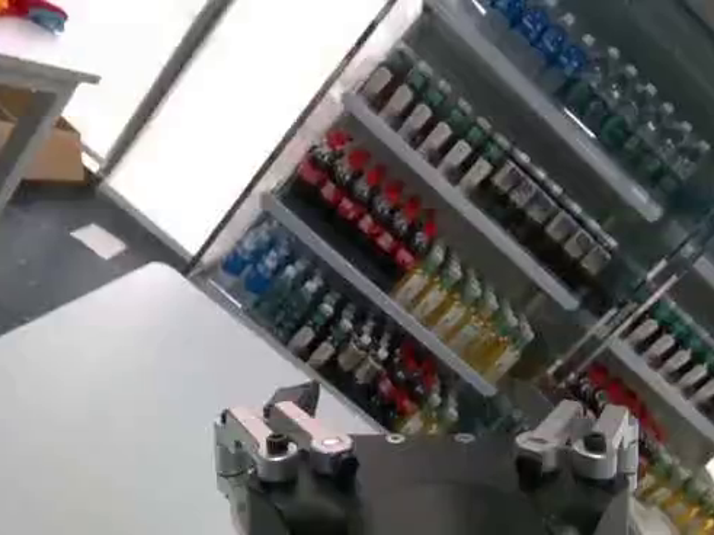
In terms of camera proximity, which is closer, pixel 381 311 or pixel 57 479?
pixel 57 479

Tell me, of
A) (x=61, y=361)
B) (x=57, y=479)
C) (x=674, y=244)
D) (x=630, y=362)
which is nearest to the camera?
(x=57, y=479)

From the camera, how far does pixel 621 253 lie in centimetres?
134.4

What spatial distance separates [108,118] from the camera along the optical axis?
2.045 m

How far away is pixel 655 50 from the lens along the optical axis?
1340 millimetres

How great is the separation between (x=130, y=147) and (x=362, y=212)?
1.186 metres

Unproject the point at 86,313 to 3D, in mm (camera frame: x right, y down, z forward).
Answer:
(-251, 43, 465)

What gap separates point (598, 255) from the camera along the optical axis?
53.28 inches

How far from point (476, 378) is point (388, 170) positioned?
2.372ft

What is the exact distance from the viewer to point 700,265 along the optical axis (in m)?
1.276

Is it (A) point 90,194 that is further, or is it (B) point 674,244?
(A) point 90,194

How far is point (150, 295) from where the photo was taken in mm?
548

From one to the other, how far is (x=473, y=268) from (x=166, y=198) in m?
1.287

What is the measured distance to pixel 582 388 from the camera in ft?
4.628

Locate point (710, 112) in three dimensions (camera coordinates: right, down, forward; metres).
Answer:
(1.047, -0.459, 1.342)

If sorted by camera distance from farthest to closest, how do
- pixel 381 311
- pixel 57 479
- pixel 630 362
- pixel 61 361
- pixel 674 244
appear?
pixel 381 311
pixel 630 362
pixel 674 244
pixel 61 361
pixel 57 479

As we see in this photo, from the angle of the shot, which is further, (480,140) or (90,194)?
(90,194)

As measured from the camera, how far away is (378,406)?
145.3 cm

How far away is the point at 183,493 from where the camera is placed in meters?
0.381

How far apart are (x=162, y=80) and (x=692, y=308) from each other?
83.85 inches

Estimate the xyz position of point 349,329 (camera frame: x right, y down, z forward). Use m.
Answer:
(-0.019, 0.185, 1.436)

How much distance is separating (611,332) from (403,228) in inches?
24.50

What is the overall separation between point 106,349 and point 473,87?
4.649 feet
